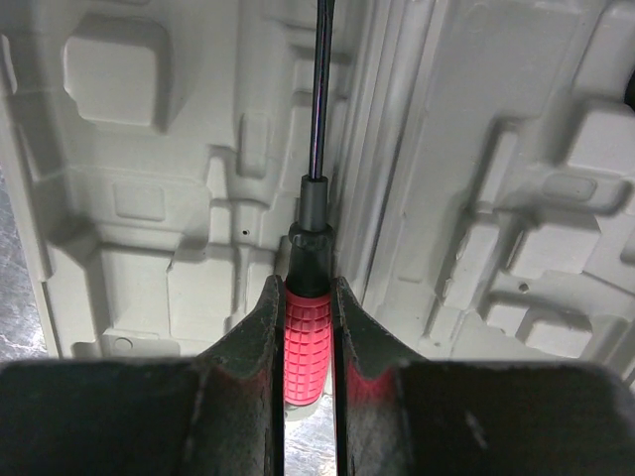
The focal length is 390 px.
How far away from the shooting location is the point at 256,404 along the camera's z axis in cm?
4.8

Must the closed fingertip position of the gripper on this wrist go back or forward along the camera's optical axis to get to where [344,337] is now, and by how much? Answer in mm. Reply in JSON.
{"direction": "back", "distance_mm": 60}

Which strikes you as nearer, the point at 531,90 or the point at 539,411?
the point at 539,411

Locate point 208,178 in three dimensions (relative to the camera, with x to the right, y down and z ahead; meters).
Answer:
(-0.043, -0.025, 0.158)

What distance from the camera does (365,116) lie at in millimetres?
145

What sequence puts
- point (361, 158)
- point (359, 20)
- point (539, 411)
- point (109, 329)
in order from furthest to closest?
1. point (109, 329)
2. point (361, 158)
3. point (359, 20)
4. point (539, 411)

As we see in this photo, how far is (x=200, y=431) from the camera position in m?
0.036

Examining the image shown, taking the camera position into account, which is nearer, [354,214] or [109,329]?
[354,214]

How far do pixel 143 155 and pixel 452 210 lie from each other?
127 millimetres

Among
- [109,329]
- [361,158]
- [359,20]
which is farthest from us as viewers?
[109,329]

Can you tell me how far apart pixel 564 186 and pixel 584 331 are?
0.200ft

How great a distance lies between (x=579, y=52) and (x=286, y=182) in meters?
0.112

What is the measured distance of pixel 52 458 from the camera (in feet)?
0.096

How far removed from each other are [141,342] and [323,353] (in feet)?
0.341

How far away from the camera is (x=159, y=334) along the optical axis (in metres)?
0.195

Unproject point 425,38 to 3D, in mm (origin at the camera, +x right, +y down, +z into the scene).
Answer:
(37, -69, 132)

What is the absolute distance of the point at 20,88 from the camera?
0.440 feet

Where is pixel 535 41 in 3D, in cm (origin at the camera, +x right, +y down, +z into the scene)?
(7.5, -6.8, 13.1)

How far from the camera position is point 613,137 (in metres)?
0.128

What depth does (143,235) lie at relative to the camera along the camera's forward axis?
6.78 inches

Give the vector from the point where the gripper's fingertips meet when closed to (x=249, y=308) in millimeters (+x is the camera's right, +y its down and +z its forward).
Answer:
(-27, 13, 20)

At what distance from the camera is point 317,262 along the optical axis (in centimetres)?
13.8

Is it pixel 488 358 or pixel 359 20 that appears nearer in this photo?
pixel 359 20

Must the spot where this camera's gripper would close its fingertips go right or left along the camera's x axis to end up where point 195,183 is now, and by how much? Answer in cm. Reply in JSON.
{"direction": "left", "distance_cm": 4.7}

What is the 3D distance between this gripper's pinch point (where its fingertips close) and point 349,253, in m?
0.027

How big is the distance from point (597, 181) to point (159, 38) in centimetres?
16.6

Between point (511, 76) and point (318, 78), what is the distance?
0.071 meters
